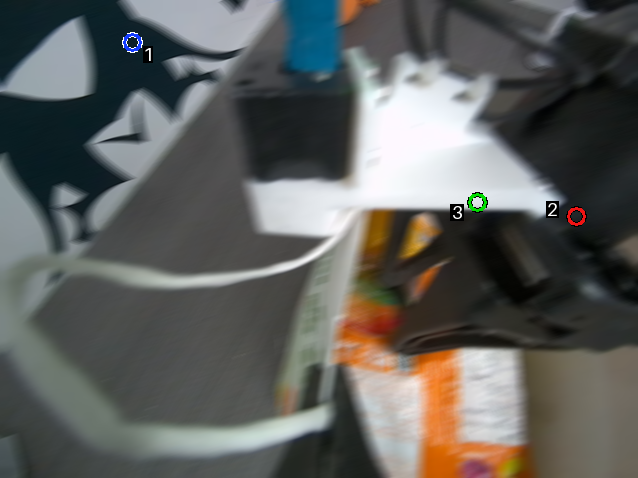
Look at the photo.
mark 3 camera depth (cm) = 7
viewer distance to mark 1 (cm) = 37
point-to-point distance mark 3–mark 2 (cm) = 3
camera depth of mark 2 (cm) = 8
